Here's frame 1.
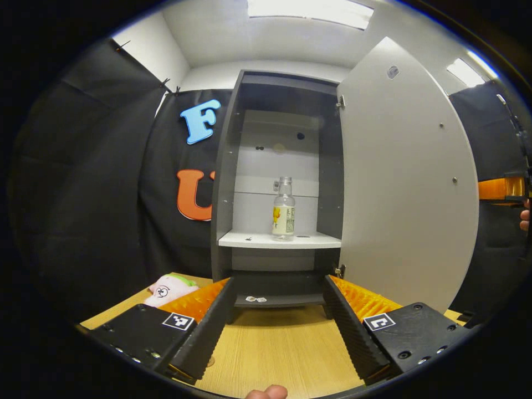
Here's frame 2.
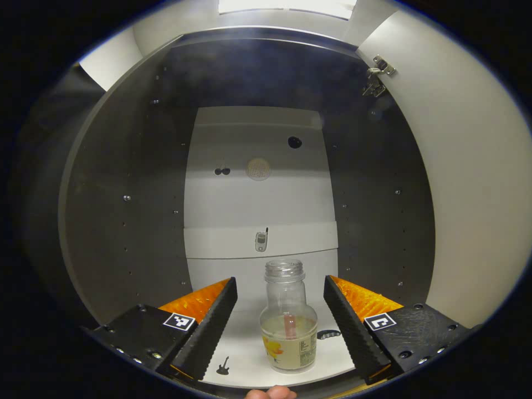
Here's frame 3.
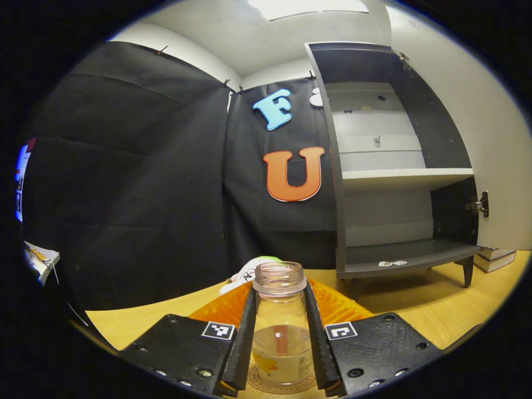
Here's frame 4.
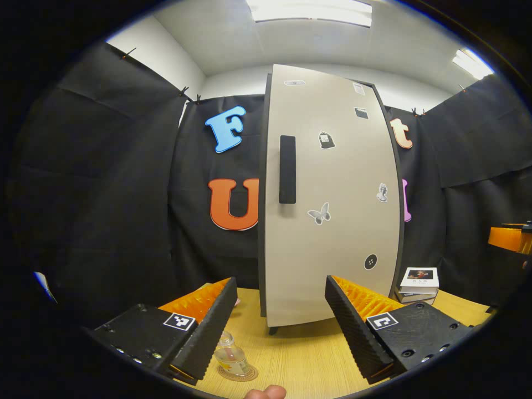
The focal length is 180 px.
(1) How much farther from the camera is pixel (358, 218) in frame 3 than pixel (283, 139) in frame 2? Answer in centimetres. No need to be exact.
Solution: 10
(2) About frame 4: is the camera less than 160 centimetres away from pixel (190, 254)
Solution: Yes.
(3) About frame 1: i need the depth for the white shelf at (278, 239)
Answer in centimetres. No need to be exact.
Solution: 46
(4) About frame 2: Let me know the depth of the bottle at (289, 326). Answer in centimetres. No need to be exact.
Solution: 12
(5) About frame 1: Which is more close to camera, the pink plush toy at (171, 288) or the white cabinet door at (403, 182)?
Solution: white cabinet door
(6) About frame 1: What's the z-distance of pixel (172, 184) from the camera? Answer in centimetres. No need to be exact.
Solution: 87
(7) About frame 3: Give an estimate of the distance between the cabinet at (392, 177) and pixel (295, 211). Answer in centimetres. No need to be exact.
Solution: 53
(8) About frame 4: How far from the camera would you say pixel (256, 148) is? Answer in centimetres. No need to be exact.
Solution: 93
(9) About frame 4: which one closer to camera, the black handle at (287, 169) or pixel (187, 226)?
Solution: black handle at (287, 169)
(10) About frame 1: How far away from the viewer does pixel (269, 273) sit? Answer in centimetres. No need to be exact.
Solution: 64
